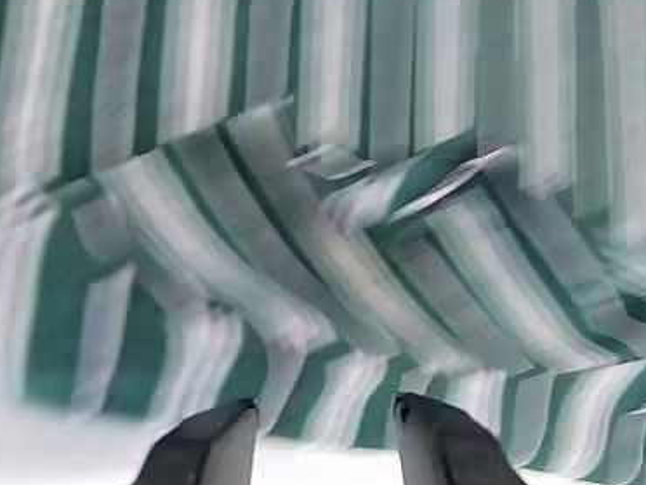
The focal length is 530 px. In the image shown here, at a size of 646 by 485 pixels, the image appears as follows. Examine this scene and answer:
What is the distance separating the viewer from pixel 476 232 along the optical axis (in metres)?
0.164

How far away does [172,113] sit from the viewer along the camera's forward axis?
0.152m

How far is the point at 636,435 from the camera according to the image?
0.179 metres

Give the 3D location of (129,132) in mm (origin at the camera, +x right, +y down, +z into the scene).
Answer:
(-51, -28, 151)

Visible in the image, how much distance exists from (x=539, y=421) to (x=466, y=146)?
9.5 cm

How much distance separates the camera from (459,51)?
0.569 ft

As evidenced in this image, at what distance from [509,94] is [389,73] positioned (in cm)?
4.0

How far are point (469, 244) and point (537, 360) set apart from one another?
4.7 centimetres

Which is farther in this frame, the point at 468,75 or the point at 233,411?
the point at 468,75

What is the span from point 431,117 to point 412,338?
0.220 ft

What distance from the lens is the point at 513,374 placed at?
16.6cm

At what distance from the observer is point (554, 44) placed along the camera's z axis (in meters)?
0.182

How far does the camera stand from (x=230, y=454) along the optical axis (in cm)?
7.5

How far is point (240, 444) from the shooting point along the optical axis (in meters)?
0.081

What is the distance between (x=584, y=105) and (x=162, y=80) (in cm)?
13.1

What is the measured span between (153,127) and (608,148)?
0.143m

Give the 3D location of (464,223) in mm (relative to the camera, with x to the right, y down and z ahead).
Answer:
(43, -6, 163)

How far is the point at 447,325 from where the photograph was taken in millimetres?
158

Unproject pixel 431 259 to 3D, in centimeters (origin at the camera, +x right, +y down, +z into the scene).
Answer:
(3.3, 0.5, 15.9)

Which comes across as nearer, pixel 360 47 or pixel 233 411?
pixel 233 411

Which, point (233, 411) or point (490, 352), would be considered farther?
point (490, 352)
